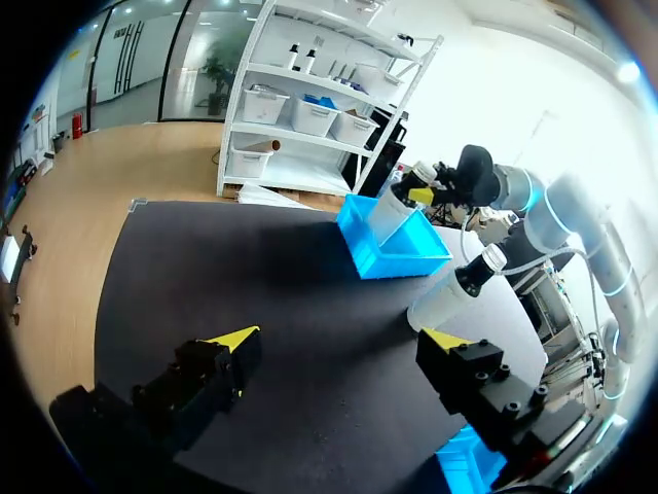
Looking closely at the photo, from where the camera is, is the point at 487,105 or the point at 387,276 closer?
the point at 387,276

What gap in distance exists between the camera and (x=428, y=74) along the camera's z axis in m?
1.498

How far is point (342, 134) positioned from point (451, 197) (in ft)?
4.246

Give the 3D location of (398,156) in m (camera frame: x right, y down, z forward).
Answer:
(0.539, -0.850, 1.774)

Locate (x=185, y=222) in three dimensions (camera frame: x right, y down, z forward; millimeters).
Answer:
(-269, -50, 310)

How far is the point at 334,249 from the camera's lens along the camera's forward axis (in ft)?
1.371

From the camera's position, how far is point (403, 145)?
1690 mm

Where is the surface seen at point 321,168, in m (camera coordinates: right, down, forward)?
(-0.163, -0.777, 1.927)

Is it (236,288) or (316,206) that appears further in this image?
(316,206)

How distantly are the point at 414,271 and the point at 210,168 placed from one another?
1.947m

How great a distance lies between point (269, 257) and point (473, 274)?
32.5cm

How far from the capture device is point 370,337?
0.318 metres

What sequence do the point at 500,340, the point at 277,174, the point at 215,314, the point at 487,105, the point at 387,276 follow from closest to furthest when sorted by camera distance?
the point at 215,314
the point at 387,276
the point at 500,340
the point at 277,174
the point at 487,105

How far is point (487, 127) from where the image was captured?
77.66 inches

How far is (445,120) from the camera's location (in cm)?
193.2

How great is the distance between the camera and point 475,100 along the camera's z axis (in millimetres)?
1706

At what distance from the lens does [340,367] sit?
0.874ft

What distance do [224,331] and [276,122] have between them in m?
1.446

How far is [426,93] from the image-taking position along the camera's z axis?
1.667 m

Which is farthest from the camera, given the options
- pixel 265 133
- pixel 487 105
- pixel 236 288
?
pixel 487 105

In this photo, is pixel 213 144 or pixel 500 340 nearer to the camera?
pixel 500 340

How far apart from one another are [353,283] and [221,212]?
27.9 cm

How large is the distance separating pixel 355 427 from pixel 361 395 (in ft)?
0.159
